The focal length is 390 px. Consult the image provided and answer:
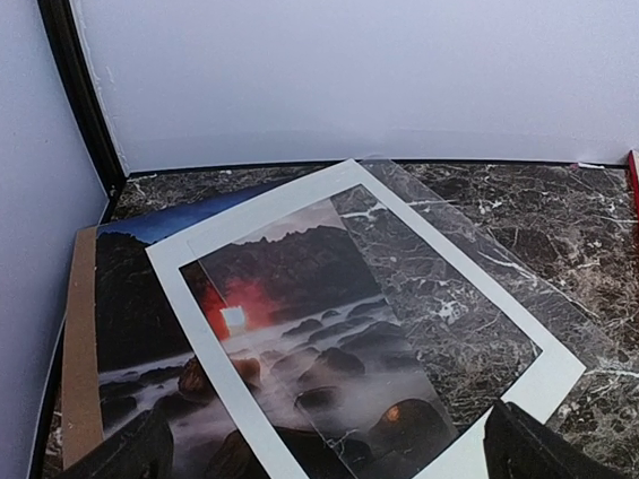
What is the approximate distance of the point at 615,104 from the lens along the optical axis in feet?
1.634

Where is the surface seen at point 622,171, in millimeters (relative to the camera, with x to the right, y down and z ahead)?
(559, -122, 557)

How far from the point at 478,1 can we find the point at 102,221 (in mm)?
602

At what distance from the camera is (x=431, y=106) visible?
1.663 ft

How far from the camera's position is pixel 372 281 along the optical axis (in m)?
0.398

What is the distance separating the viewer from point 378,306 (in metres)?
0.377

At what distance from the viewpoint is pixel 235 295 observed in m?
0.384

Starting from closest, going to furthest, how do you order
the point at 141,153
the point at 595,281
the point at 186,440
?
the point at 186,440 → the point at 595,281 → the point at 141,153

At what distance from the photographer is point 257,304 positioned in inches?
14.87

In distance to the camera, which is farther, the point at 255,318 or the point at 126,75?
the point at 126,75

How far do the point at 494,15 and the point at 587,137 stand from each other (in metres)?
0.301

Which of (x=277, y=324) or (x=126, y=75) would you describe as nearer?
(x=277, y=324)

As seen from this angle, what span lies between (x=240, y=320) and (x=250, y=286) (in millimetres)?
41

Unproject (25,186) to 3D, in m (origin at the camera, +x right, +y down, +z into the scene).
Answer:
(-0.327, -0.056, 0.343)

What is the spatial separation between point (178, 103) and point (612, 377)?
0.620 meters

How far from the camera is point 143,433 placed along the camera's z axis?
0.079m

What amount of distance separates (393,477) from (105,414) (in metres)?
0.254

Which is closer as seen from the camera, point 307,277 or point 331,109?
point 307,277

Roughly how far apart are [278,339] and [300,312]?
3.6 cm

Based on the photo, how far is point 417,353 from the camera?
0.348 meters

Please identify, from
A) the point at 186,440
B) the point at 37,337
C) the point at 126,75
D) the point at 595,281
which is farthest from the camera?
the point at 126,75

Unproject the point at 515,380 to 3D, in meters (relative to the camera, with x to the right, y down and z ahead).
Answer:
(0.186, 0.135, 0.322)

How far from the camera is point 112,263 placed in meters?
0.405
